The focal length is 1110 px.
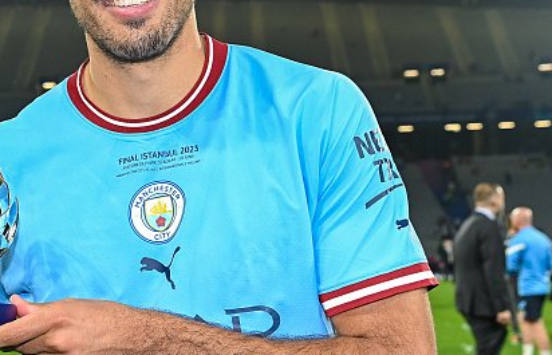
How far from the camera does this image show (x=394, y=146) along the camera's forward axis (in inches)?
2403

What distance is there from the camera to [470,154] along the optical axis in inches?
2410

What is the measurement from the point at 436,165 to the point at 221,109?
191ft

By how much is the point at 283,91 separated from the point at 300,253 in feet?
1.14

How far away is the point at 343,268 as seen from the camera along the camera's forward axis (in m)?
2.09

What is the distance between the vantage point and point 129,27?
222 cm

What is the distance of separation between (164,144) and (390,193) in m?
0.47

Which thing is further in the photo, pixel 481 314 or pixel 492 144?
pixel 492 144

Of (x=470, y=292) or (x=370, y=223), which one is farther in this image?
(x=470, y=292)

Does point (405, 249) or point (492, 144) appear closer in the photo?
point (405, 249)

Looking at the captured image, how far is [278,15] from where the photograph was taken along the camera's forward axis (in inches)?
2409

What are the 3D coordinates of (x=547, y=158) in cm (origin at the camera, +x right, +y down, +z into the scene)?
(1406, -99, 6054)

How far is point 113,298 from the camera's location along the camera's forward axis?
2.18 metres

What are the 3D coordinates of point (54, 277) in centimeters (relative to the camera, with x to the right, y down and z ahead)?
(-46, 21, 225)

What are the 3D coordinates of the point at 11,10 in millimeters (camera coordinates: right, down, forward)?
(-15219, -9700, 62541)

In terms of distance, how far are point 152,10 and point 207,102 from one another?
232mm

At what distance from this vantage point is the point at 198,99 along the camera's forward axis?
2.31 metres

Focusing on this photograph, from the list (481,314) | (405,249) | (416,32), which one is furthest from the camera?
(416,32)

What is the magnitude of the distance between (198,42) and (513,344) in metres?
18.3

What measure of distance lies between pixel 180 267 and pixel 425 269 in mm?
464

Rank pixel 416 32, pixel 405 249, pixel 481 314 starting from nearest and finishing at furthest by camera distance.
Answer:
pixel 405 249 → pixel 481 314 → pixel 416 32

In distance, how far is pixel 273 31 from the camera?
196ft

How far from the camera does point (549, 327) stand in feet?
74.8
